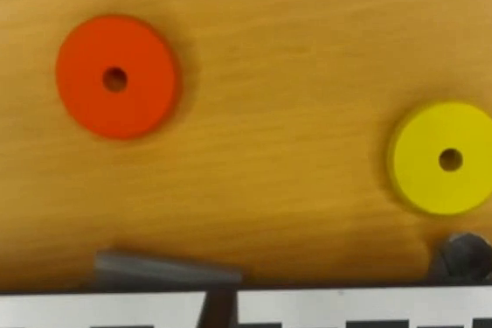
Input: If a strip of tape covers one side edge of the picture far enough to hide the yellow disc @ x=446, y=145 but not the orange disc @ x=115, y=62, which edge is it on: right or left?
A) left
B) right
Output: B)
Input: If the robot exchanged the positions of the grey stub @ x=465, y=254 and the orange disc @ x=115, y=62, would the orange disc @ x=115, y=62 appear on the right or left of the grey stub?
A) left
B) right
Output: B)
Input: Ranking the objects by how close they appear to the image's bottom edge, closest first, does the grey stub rank above the orange disc @ x=115, y=62?
A) no
B) yes
Output: B)
